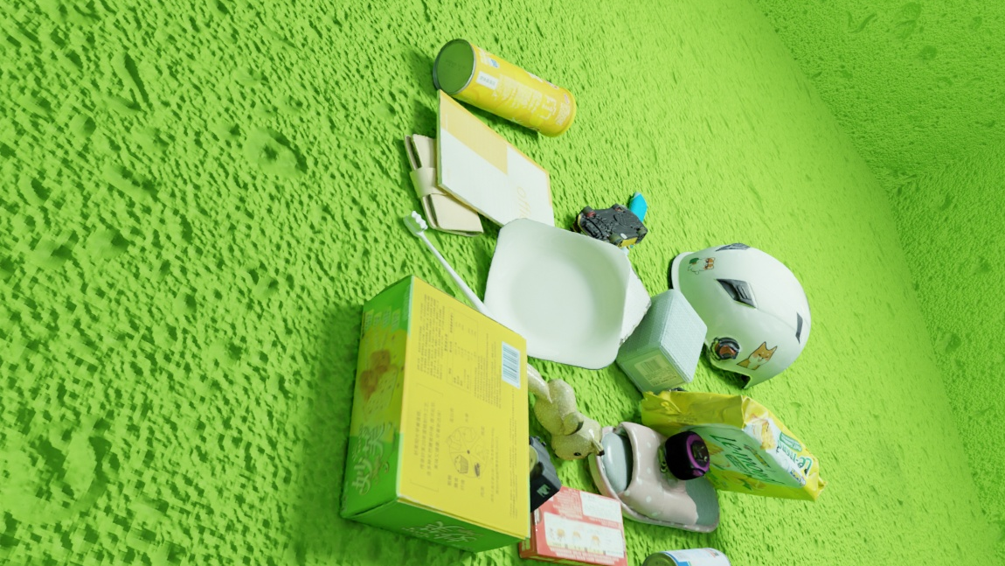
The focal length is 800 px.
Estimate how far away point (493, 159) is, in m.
0.96
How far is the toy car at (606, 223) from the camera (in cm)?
114.8
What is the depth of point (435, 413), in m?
0.68
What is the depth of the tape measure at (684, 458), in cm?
96.2
